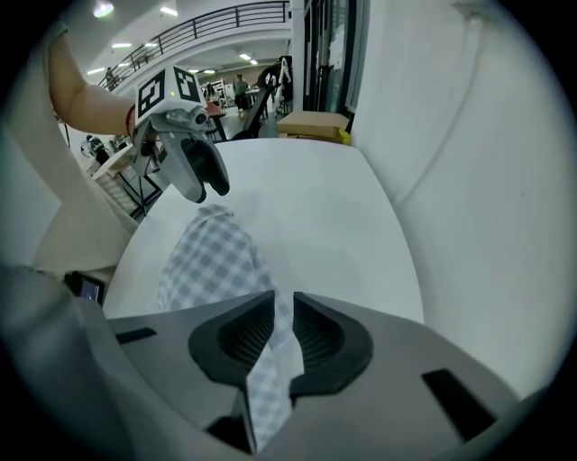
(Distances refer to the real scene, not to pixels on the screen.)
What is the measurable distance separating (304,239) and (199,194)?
0.17m

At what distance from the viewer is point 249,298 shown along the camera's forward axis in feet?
0.31

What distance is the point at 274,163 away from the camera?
36.4 cm

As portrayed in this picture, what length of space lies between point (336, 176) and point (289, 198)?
0.494 feet

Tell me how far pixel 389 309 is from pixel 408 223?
0.21 metres

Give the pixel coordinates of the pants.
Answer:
[211, 257]

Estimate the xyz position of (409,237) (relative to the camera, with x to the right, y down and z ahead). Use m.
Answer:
(0.288, 0.024, 0.250)

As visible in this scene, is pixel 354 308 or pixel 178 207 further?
pixel 178 207

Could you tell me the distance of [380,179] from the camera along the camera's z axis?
1.162ft

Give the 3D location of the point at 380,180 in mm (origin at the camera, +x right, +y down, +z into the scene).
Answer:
(288, -141, 351)

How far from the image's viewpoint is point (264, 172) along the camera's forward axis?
1.106 feet

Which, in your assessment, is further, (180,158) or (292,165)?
(292,165)

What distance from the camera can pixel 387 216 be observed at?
10.22 inches

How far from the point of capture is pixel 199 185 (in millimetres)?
146

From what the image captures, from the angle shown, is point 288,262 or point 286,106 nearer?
point 288,262

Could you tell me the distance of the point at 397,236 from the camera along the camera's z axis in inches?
9.12

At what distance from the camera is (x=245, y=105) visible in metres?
2.74

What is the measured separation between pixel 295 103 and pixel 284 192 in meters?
3.67
